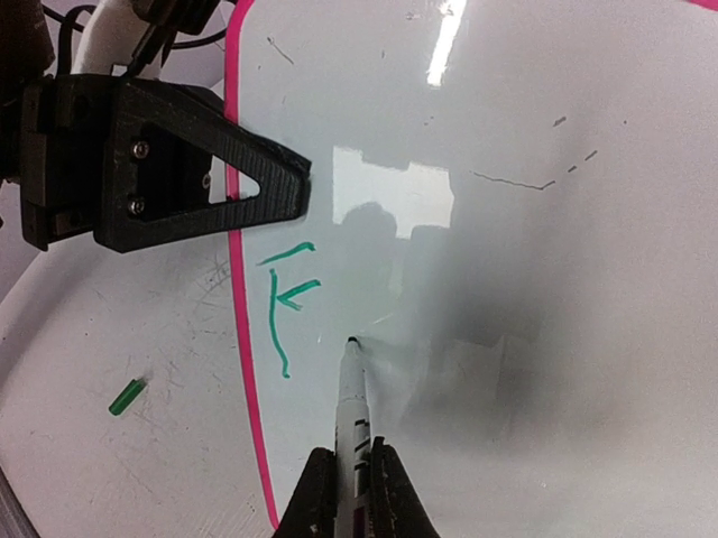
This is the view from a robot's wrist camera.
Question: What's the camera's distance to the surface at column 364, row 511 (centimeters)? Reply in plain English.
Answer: Along the camera's viewing axis, the surface at column 364, row 511 is 6.5 centimeters out.

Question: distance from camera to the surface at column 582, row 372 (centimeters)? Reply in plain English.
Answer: The surface at column 582, row 372 sits 11.8 centimeters from the camera.

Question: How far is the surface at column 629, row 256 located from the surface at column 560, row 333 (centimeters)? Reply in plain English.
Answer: Between the surface at column 629, row 256 and the surface at column 560, row 333, the distance is 3.5 centimeters.

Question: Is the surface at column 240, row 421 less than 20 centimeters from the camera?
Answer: No.

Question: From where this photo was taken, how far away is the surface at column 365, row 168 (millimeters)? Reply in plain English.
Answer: The surface at column 365, row 168 appears at a camera distance of 118 millimeters.

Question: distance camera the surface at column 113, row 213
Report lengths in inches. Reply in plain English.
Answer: The estimated depth of the surface at column 113, row 213 from the camera is 5.0 inches.

